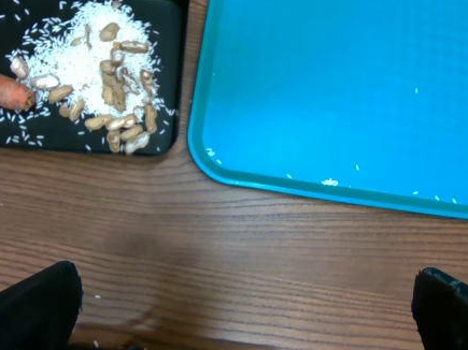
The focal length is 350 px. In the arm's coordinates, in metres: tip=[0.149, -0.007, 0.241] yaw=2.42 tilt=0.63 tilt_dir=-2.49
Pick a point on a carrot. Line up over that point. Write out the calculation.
Carrot: pixel (12, 96)
Spot straight below the gripper: (210, 232)
Offset right in the image ~ -0.178 m
Offset up in the image ~ 0.119 m
Image right, in the arm's axes = (cos(yaw), sin(yaw)) = (cos(2.42), sin(2.42)) = (-0.751, 0.661)
Image up, in the arm's axes = (-sin(yaw), cos(yaw)) = (-0.661, -0.751)
Move = offset right * image right + offset up * image up = -0.178 * (-0.751, 0.661) + 0.119 * (-0.661, -0.751) = (0.055, -0.207) m
New position = tip + move = (0.149, -0.007) + (0.055, -0.207) = (0.204, -0.214) m
Distance to move = sqrt(0.055**2 + (-0.207)**2) = 0.214 m
Lined up already (within 0.02 m)? 0.214 >= 0.02, so no
